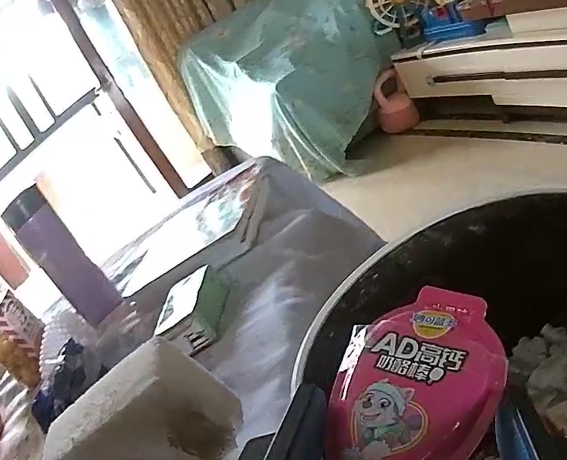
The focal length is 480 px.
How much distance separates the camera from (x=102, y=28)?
2.54m

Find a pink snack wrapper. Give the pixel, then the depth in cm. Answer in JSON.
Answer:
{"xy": [405, 407], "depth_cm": 9.9}

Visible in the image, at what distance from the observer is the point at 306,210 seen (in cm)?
45.9

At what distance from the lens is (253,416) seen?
24.9 centimetres

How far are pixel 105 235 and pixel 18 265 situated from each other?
2.465 ft

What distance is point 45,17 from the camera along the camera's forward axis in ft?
9.00

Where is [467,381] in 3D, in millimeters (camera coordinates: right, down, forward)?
(41, 35, 98)

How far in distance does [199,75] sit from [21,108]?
1.80 meters

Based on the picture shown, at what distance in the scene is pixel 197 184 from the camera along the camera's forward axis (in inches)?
105.33

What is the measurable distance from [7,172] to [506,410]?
3755mm

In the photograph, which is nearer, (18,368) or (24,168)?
(18,368)

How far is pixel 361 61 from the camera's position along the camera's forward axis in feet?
5.68

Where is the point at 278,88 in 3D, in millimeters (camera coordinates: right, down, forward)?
(-36, -510, 1688)

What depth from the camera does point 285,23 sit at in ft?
6.26

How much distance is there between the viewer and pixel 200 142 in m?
2.48

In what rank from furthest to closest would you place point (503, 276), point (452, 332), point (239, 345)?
point (239, 345), point (503, 276), point (452, 332)

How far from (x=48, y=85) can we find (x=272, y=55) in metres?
2.19

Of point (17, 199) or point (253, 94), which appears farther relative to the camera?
point (253, 94)
